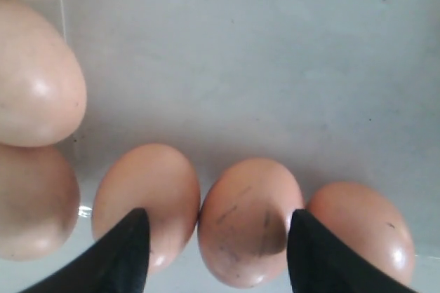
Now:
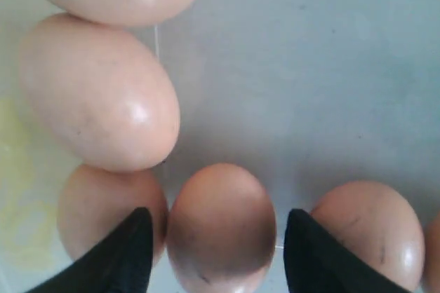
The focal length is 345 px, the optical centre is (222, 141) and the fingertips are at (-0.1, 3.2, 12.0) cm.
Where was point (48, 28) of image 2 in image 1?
out of view
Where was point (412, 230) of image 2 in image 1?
[293, 197]
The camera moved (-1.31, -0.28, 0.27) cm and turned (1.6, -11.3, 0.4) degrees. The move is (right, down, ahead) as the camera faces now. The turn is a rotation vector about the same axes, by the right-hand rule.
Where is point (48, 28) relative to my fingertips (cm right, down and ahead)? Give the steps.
Match in image 1: out of view, so can't triangulate
Depth by eye ≈ 10.4 cm
Right of the camera = (x - centre x) × depth / focal length = (48 - 222) × 10.4 / 345 = -5.2 cm
Down from the camera = (y - centre y) × depth / focal length = (28 - 141) × 10.4 / 345 = -3.4 cm
From the fingertips = (right, down, depth) - fingertips = (-5.2, -3.4, 10.4) - (-0.1, 3.2, 12.0) = (-5.1, -6.6, -1.6) cm
If I closed now, would that point be between the fingertips? no
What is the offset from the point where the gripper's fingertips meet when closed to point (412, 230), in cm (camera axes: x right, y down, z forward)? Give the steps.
Match in image 1: (293, 197)
Lens distortion: small
Without the rotation = (293, 197) rotated by (-1.6, 11.3, -0.4) degrees = (369, 210)
Shift in x = 369 - 412 = -43 px
Pixels from centre = 369 - 222 = 147 px
Depth = (focal length × move right - pixels from centre × move ahead) / shift = (345 × (-1.31) - 147 × 0.27) / (-43) = (-451.95 - 39.69) / (-43) = -491.64 / (-43) = 11.4 cm
Right of the camera = (x - centre x) × depth / focal length = (412 - 222) × 11.4 / 345 = 6.3 cm
Down from the camera = (y - centre y) × depth / focal length = (230 - 141) × 11.4 / 345 = 2.9 cm
From the fingertips = (right, down, depth) - fingertips = (6.3, 2.9, 11.4) - (-0.1, 3.2, 12.0) = (6.4, -0.3, -0.6) cm
If I closed now, would that point be between the fingertips? no
